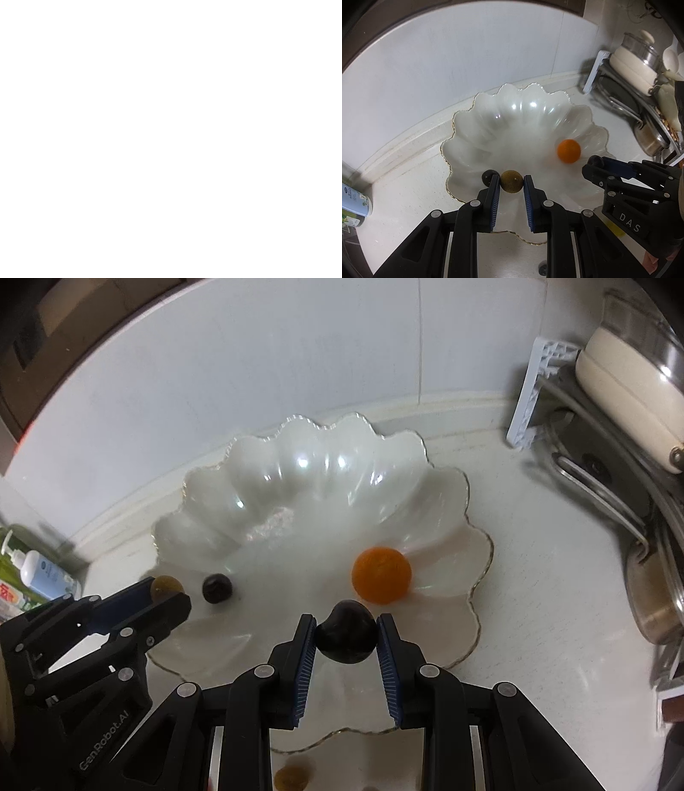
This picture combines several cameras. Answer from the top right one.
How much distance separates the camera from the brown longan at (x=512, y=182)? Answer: It's 11.0 cm away.
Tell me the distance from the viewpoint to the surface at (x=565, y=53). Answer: That's 26.8 cm.
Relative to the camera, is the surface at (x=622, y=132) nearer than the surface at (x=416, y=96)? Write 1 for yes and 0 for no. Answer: 0
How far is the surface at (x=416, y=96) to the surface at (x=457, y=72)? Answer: I get 8.4 cm.
